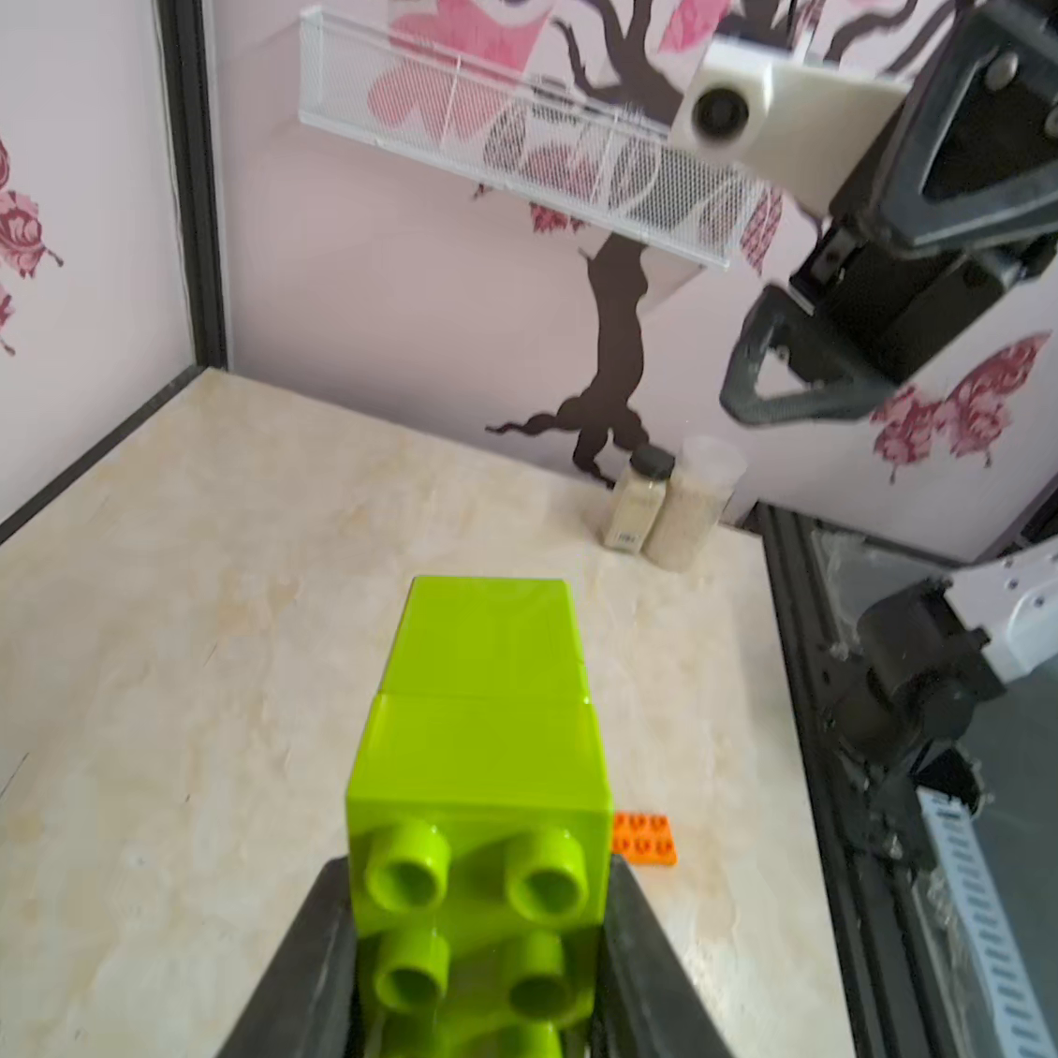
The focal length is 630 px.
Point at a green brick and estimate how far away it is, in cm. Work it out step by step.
Location: (478, 801)
Endpoints: (350, 850), (609, 850)
Span in pixels = 609 - 350 = 259 px
Physical span ~ 3.1 cm
Distance from the camera = focal length * physical span / span in pixels = 630 * 3.1 / 259 = 7.5 cm
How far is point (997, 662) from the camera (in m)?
0.44
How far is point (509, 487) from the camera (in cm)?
73.1
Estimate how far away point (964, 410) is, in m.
0.69
